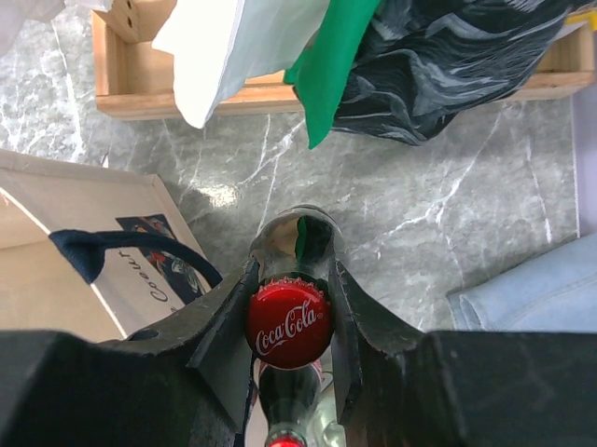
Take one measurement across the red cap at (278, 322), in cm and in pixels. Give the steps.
Physical size ~ 2.0 cm
Edge pixels: (247, 320), (332, 327)
Size in the image = sqrt((332 - 247)**2 + (327 - 320)**2) = 85 px
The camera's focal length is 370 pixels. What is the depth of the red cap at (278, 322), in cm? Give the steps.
Depth = focal length * physical size / size in the image = 370 * 2.0 / 85 = 8.7 cm
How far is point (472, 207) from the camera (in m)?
0.47
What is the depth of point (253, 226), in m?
0.47
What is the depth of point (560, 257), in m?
0.44
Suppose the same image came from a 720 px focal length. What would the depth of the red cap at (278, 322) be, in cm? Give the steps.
Depth = focal length * physical size / size in the image = 720 * 2.0 / 85 = 16.9 cm
